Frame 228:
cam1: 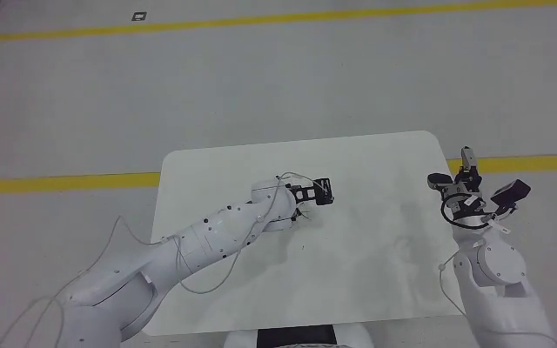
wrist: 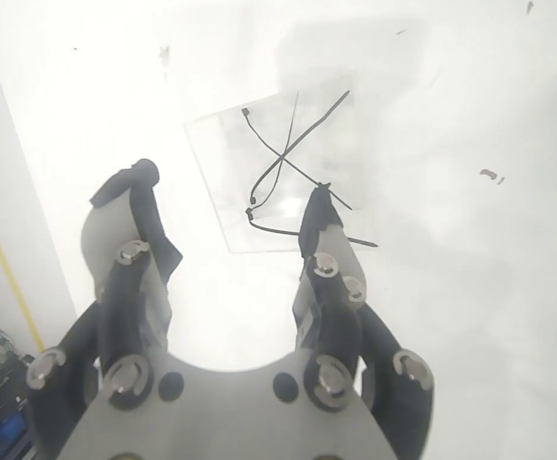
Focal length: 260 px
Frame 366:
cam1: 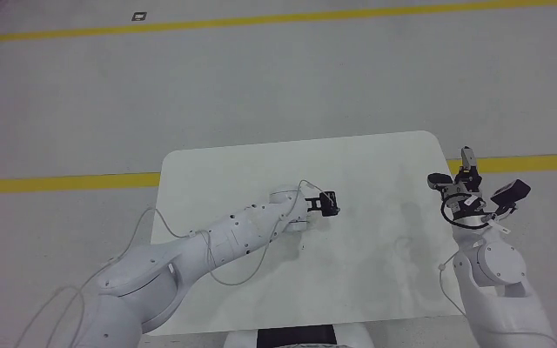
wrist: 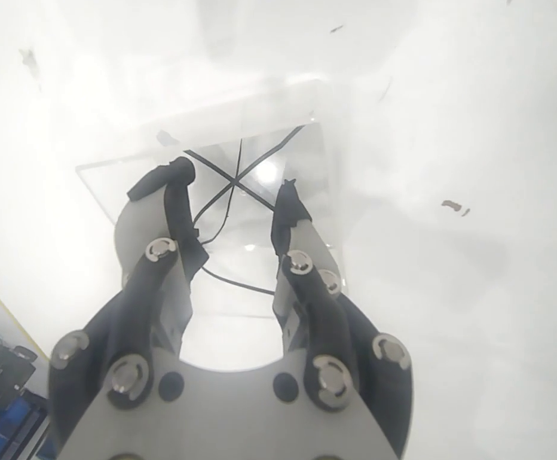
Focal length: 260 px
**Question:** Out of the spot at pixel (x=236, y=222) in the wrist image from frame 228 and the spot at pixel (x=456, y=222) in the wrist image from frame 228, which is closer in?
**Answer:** spot at pixel (x=456, y=222) in the wrist image from frame 228

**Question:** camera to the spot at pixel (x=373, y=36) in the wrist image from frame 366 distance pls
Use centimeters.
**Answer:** 9.1

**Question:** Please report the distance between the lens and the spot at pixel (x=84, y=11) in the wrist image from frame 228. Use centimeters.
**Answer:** 15.1

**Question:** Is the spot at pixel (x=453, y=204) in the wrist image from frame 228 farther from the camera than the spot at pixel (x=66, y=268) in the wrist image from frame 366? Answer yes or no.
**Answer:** no

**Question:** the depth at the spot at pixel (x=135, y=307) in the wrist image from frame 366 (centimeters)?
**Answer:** 7.1

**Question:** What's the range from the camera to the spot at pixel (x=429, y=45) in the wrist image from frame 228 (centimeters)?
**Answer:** 13.7

